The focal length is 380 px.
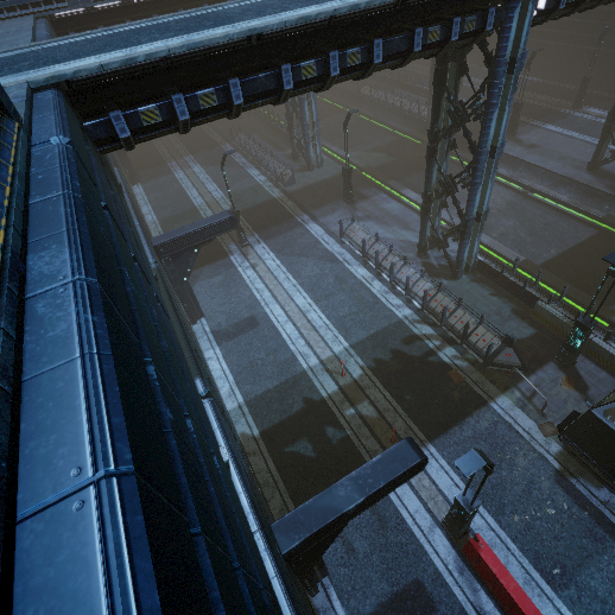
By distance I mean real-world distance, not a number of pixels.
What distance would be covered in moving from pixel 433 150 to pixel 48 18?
19398 millimetres

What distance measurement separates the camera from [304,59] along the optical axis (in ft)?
29.8

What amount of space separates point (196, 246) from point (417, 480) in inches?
489

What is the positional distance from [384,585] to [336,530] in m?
4.40

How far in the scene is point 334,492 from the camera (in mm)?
8115

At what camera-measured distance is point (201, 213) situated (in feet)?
85.9

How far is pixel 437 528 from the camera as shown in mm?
11793

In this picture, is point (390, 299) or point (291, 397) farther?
point (390, 299)

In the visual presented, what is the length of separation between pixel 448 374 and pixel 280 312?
26.6 feet

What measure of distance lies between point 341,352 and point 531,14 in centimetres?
1341

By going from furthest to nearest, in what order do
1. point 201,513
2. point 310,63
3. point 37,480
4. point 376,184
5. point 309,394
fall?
point 376,184 → point 309,394 → point 310,63 → point 201,513 → point 37,480

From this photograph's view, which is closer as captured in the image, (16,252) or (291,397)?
(16,252)

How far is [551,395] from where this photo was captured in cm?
1412

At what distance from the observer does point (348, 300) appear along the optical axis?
18.7 metres

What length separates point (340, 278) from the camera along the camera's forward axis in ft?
65.2

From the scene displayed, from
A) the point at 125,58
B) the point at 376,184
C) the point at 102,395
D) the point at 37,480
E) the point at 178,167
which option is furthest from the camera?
the point at 178,167

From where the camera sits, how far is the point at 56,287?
100 inches

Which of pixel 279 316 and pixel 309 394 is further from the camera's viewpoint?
pixel 279 316

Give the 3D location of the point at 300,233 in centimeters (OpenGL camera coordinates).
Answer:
(-38, 461, -2309)

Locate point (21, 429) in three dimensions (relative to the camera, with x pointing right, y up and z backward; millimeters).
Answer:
(-1339, -565, -1825)

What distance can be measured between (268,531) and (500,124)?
14860 mm

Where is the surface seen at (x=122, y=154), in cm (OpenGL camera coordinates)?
(-1423, 1185, -2884)

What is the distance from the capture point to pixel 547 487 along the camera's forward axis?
1213cm
